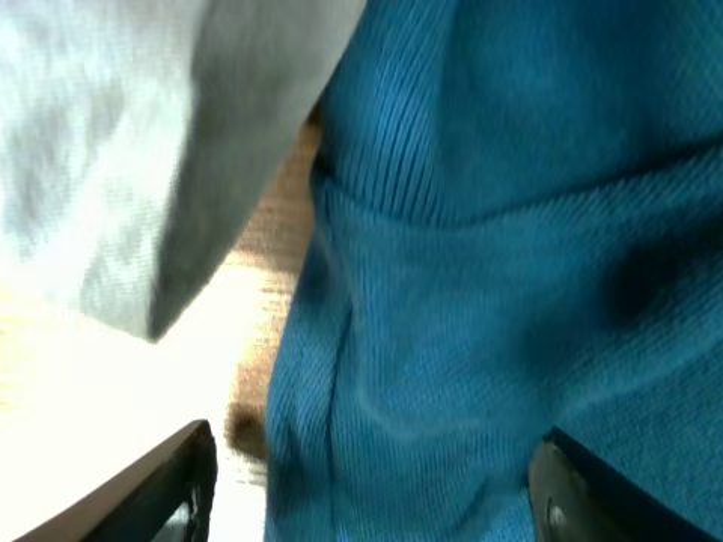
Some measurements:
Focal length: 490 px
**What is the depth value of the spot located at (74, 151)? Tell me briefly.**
4.6 cm, roughly.

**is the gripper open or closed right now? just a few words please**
it's open

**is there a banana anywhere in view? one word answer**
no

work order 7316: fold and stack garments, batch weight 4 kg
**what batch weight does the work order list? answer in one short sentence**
the batch weight is 4 kg.

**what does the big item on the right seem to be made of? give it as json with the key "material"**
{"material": "ribbed knit fabric"}

